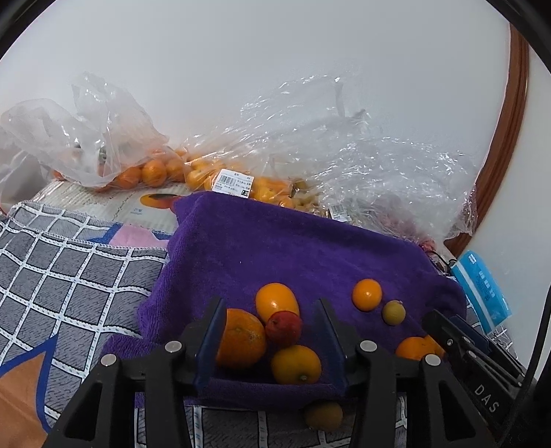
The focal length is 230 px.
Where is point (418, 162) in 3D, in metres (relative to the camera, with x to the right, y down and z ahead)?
(0.196, -0.089, 0.260)

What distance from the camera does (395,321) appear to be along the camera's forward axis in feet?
0.64

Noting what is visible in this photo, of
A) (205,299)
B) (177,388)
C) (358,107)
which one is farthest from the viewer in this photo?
(358,107)

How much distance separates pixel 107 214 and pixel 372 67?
1.577 ft

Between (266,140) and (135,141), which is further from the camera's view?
(266,140)

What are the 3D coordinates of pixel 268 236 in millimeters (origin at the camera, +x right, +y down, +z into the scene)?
(-8, 14, 261)

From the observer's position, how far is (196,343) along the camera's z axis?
0.241 feet

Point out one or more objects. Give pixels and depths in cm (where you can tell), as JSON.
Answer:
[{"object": "oval orange fruit", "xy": [277, 301], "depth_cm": 16.1}, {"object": "checked cloth", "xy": [53, 277]}, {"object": "purple towel", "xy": [293, 247], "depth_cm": 26.5}, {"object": "brownish fruit", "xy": [324, 415], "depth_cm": 10.2}, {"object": "small red fruit", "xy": [283, 328], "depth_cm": 13.4}, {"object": "yellow-orange fruit", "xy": [296, 365], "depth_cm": 11.7}]

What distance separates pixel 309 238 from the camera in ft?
0.92

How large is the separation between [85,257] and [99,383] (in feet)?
0.56

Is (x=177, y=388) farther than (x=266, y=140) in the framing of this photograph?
No

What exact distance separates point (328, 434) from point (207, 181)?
1.064ft

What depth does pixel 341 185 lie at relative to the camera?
0.32m

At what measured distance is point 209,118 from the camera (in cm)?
34.5

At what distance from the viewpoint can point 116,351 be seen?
3.13 inches

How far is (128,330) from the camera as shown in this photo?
0.12m

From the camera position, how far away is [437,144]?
0.41m

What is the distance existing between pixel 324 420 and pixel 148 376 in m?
0.11
